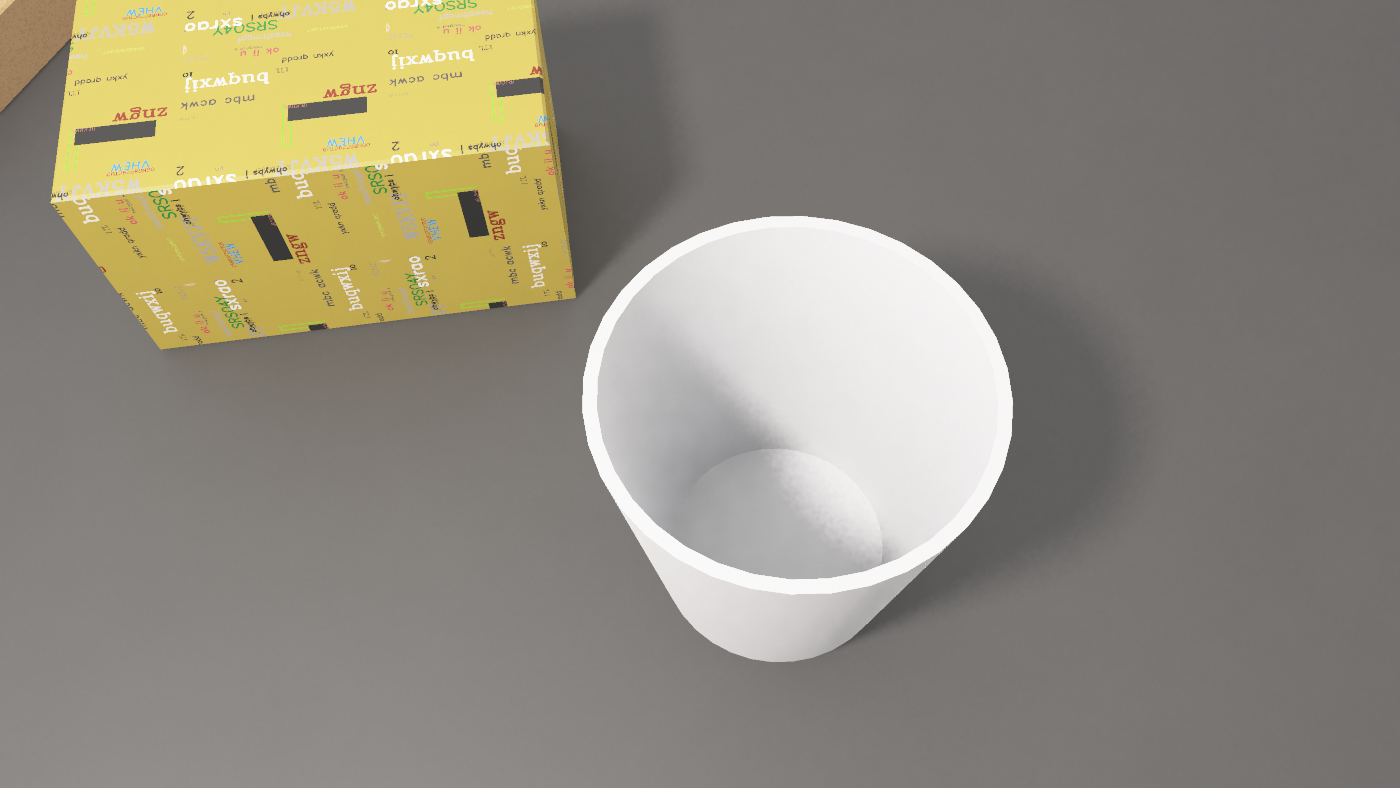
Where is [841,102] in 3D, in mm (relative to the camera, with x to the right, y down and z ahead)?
(46, -96, 413)

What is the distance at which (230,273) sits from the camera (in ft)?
1.120

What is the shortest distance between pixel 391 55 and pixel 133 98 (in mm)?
66

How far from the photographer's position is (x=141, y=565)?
33.7 centimetres

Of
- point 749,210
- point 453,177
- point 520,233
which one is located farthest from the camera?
point 749,210

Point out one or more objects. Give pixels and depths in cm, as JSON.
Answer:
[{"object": "cup", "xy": [794, 425], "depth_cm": 33.9}]

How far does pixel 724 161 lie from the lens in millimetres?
401

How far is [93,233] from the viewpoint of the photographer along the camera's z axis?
1.046 ft

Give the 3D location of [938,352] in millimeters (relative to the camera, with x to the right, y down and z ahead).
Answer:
(54, -9, 284)

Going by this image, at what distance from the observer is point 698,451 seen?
33.5cm

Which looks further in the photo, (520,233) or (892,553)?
(520,233)

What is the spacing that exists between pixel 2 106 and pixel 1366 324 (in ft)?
1.418

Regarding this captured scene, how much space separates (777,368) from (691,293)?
0.139 ft

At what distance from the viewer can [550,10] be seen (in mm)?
433

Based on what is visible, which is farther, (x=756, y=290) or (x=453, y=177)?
(x=453, y=177)

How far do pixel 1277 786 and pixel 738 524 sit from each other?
5.80 inches

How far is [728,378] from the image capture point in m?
0.319

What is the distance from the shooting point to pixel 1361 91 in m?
0.414
